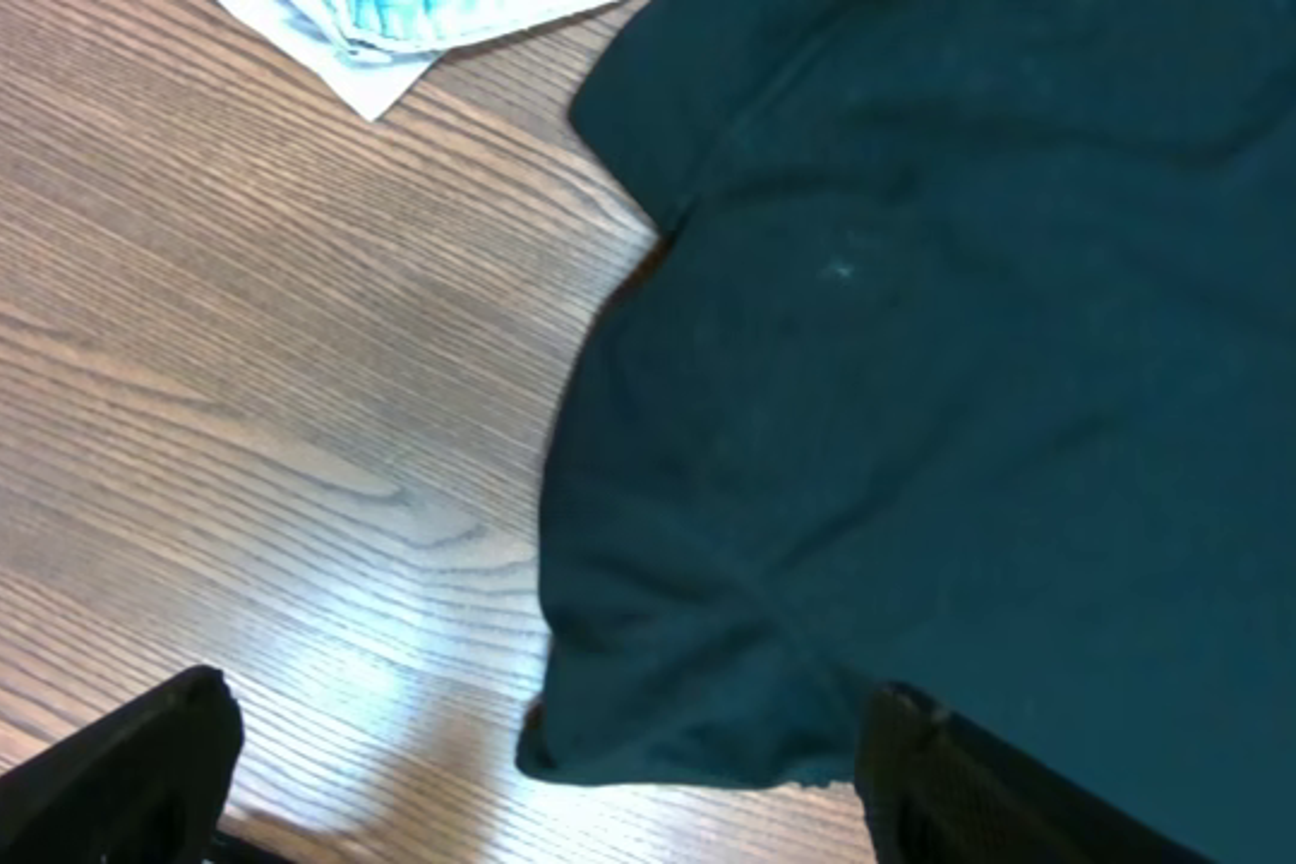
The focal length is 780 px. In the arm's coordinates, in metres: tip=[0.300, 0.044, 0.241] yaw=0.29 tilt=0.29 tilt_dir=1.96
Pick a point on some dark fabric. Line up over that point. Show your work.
Dark fabric: pixel (934, 454)
Where the gripper would land: (564, 413)
Offset right in the image ≈ 0.161 m
Offset up in the image ≈ -0.015 m
Image right, in the arm's axes = (cos(yaw), sin(yaw)) = (cos(0.29), sin(0.29)) = (0.958, 0.286)
Image up, in the arm's axes = (-sin(yaw), cos(yaw)) = (-0.286, 0.958)
Move = offset right × image right + offset up × image up = 0.161 × (0.958, 0.286) + (-0.015) × (-0.286, 0.958) = (0.159, 0.032) m
Goal = tip + move = (0.300, 0.044) + (0.159, 0.032) = (0.459, 0.076) m
Length of the move = √(0.159² + 0.032²) = 0.162 m
Lined up before the move (within 0.02 m)? 0.162 ≥ 0.02, so no
